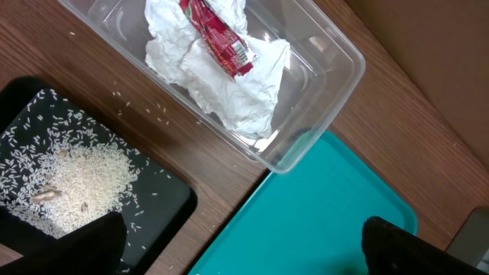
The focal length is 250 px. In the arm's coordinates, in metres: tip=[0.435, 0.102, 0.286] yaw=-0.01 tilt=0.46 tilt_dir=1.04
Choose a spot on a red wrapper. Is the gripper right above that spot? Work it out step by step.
Red wrapper: at (231, 53)
Where the gripper would land: (199, 147)
Error right in the image ≈ 0.042 m
Error up in the image ≈ 0.134 m
Image right, in the arm's axes = (cos(yaw), sin(yaw)) = (cos(-0.01), sin(-0.01)) = (1.000, -0.010)
Image up, in the arm's axes = (-sin(yaw), cos(yaw)) = (0.010, 1.000)
Move = error right · image right + error up · image up = 0.042 · (1.000, -0.010) + 0.134 · (0.010, 1.000) = (0.043, 0.134) m
Goal = tip + move = (0.435, 0.102) + (0.043, 0.134) = (0.478, 0.236) m
Distance to move = √(0.043² + 0.134²) = 0.141 m
Lined up (within 0.02 m)? 0.141 ≥ 0.02, so no
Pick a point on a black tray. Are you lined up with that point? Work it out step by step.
Black tray: at (169, 207)
Where the gripper would land: (199, 147)
Error right in the image ≈ -0.045 m
Error up in the image ≈ -0.090 m
Image right, in the arm's axes = (cos(yaw), sin(yaw)) = (cos(-0.01), sin(-0.01)) = (1.000, -0.010)
Image up, in the arm's axes = (-sin(yaw), cos(yaw)) = (0.010, 1.000)
Move = error right · image right + error up · image up = -0.045 · (1.000, -0.010) + (-0.090) · (0.010, 1.000) = (-0.046, -0.090) m
Goal = tip + move = (0.435, 0.102) + (-0.046, -0.090) = (0.389, 0.012) m
Distance to move = √((-0.046)² + (-0.090)²) = 0.101 m
Lined up (within 0.02 m)? 0.101 ≥ 0.02, so no
